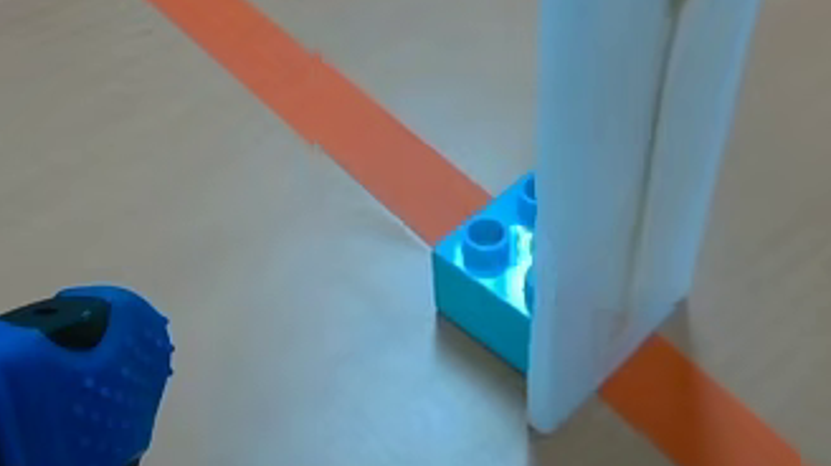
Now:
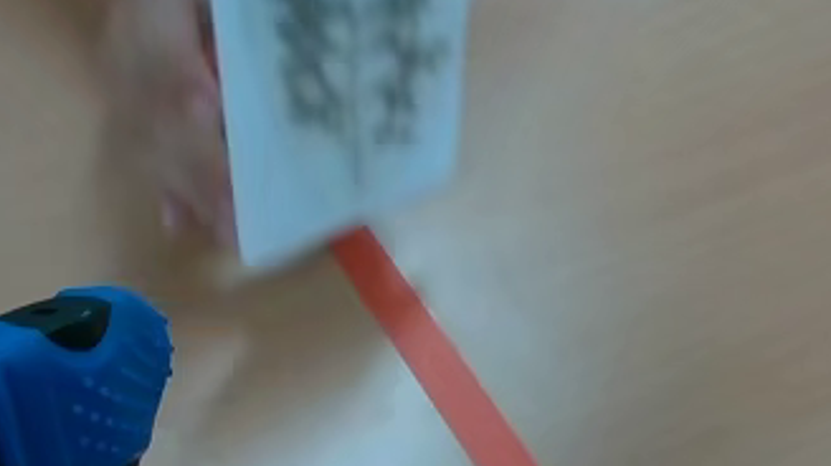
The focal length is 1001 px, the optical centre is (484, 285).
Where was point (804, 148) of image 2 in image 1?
out of view
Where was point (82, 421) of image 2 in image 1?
on the gripper
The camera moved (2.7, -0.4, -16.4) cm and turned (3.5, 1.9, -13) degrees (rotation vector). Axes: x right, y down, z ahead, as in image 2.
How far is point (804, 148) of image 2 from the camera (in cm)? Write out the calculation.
Match in image 1: out of view, so can't triangulate
Estimated depth ≈ 47.3 cm
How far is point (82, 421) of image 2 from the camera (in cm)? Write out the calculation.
Match in image 1: it moves with the camera, so can't triangulate
Estimated depth ≈ 9.8 cm
